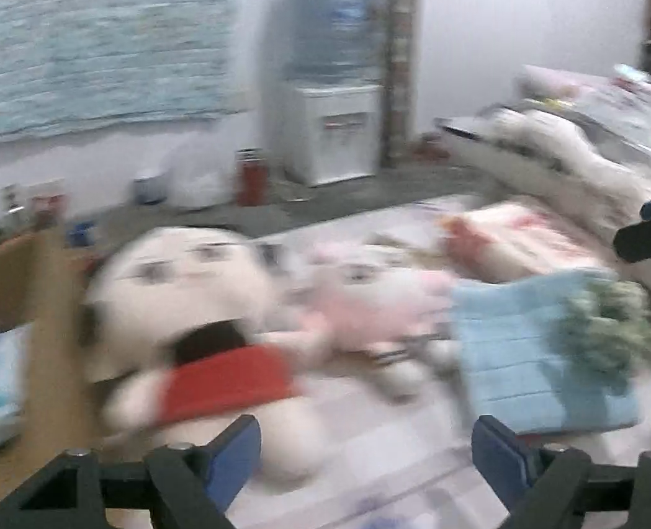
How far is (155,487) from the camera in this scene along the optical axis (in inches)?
3.02

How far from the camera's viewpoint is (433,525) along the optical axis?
249 millimetres

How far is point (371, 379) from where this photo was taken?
34.9 centimetres

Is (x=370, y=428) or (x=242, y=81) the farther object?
(x=242, y=81)

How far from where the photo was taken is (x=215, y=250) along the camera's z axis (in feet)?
1.015

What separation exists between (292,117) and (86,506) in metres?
1.582

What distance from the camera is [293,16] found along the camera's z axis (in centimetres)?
140.9

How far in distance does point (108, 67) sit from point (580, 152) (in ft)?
4.581

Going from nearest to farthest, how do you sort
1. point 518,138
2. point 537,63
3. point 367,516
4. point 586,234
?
point 367,516, point 586,234, point 518,138, point 537,63

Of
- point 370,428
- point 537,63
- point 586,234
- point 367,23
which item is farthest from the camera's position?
point 537,63

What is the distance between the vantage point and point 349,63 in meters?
1.417

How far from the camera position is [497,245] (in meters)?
0.437

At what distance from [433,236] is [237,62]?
123.5cm

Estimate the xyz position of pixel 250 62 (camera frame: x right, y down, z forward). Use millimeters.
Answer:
(-269, -701, 1479)

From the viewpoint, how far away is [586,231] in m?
0.442

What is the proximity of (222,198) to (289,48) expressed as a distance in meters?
0.575

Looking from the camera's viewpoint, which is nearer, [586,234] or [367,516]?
[367,516]

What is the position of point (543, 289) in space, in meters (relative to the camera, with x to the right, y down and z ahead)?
(0.175, 0.018, 0.344)

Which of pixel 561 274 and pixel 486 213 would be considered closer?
pixel 561 274

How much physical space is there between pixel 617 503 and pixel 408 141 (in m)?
1.713

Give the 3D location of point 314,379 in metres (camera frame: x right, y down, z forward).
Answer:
(-0.009, 0.088, 0.351)

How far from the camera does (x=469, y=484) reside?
0.271 metres

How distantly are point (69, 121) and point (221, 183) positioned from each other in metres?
0.589
